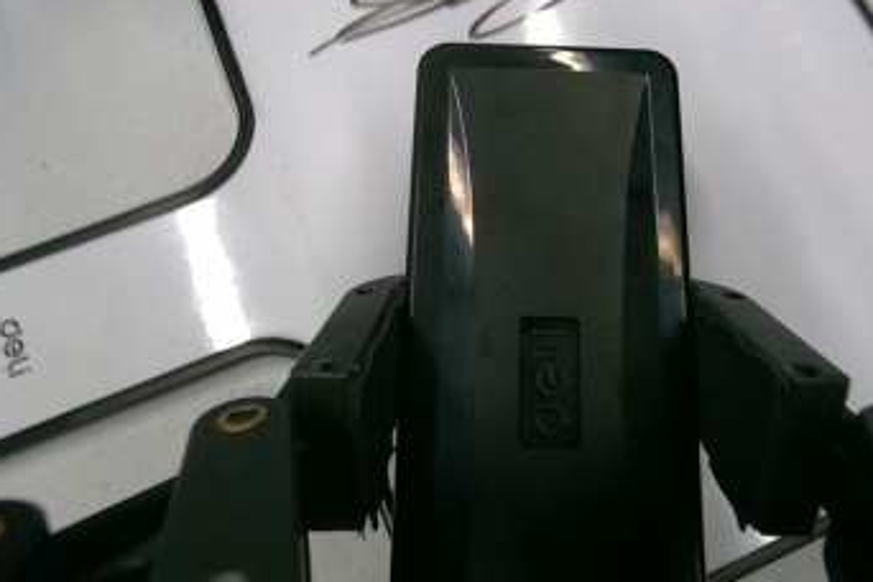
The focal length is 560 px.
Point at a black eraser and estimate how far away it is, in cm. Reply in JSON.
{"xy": [544, 340], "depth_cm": 8.2}
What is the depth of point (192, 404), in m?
0.120
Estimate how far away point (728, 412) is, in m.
0.073
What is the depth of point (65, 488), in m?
0.116
